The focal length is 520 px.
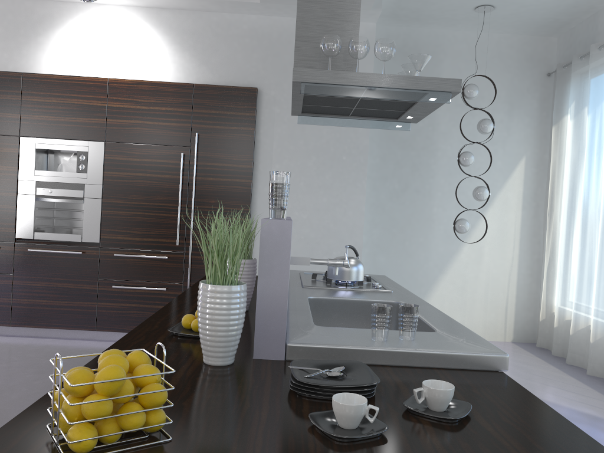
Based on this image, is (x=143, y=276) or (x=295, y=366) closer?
(x=295, y=366)

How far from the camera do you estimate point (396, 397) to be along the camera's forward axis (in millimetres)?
1378

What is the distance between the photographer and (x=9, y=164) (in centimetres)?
492

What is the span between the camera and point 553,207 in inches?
223

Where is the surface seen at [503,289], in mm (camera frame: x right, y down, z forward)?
(2312, 721, 6003)

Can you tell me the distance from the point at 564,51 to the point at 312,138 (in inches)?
122

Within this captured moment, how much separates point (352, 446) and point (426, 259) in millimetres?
5077

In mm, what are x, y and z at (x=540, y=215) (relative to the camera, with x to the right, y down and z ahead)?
(2725, -125, 5990)

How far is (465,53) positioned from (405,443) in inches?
222

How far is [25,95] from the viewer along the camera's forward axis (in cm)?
490

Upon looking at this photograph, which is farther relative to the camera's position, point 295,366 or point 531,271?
point 531,271

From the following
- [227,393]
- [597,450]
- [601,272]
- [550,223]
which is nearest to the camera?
[597,450]

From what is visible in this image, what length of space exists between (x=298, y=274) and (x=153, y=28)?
297 cm

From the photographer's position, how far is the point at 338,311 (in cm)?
268

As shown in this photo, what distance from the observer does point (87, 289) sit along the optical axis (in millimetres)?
4961

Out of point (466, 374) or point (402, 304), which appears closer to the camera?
point (466, 374)

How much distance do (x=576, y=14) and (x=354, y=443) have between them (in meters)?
5.60

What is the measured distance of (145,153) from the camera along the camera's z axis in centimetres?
495

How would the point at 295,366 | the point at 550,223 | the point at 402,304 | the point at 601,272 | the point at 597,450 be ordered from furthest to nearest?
the point at 550,223, the point at 601,272, the point at 402,304, the point at 295,366, the point at 597,450

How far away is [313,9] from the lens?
10.0ft

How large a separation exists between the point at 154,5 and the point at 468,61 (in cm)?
344

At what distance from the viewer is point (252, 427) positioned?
1.14m

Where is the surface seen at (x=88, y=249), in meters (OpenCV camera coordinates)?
(-2.02, 0.22, 4.95)
